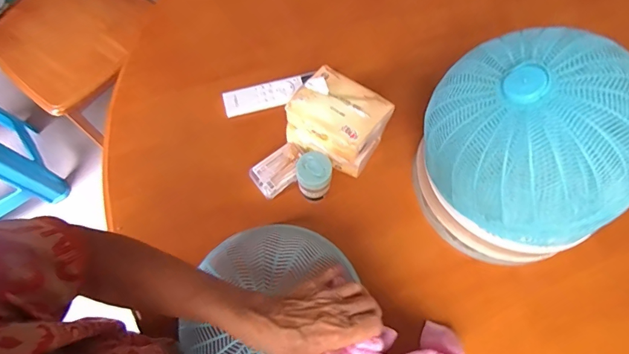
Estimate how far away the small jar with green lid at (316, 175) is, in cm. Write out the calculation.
Endpoints: (314, 150), (314, 200)
Actual size ~ 7.2 cm
Apparent size = 200 - 150 = 50 px
Focal length ~ 400 px
Distance = focal length * actual size / apparent size = 400 * 7.2 / 50 = 57.6 cm
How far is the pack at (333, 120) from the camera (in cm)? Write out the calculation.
Endpoints: (292, 94), (378, 143)
Actual size ~ 14.6 cm
Apparent size = sqrt((378 - 292)**2 + (143 - 94)**2) = 99 px
Distance = focal length * actual size / apparent size = 400 * 14.6 / 99 = 59.0 cm
